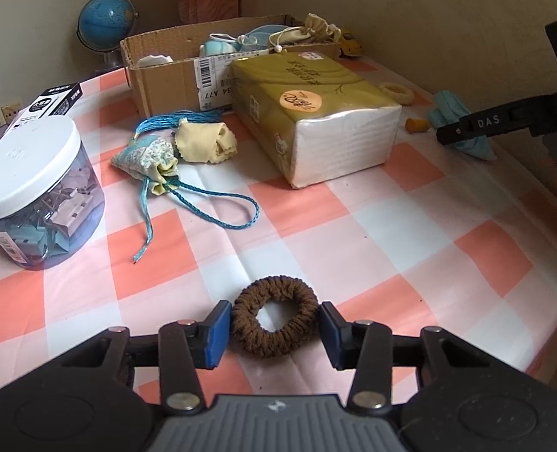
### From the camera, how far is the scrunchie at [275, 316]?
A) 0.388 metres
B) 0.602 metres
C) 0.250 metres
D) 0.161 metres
D

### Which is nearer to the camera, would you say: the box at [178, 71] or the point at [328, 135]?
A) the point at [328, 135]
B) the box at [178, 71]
A

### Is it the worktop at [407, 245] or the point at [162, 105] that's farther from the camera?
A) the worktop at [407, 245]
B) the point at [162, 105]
B

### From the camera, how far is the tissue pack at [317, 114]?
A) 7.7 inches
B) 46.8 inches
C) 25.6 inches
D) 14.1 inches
A

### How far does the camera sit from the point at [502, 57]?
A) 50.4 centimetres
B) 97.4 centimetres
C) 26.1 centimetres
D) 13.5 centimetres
C

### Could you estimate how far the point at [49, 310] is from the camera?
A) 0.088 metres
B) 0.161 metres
B

